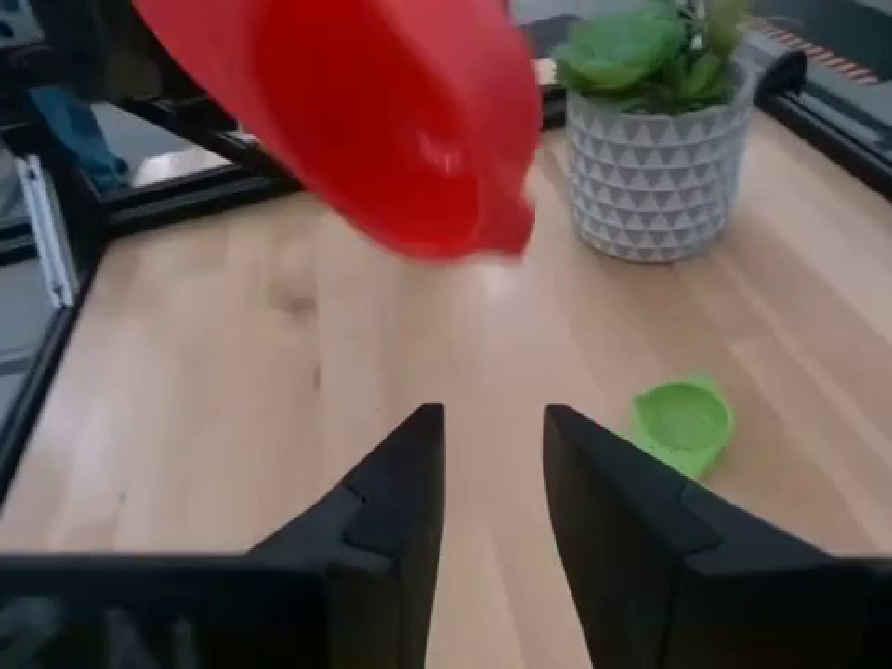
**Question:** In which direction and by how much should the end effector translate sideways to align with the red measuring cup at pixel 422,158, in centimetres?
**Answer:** Left by 1.6cm.

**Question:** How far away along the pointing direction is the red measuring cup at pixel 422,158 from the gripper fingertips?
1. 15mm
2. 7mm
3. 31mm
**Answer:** 3.

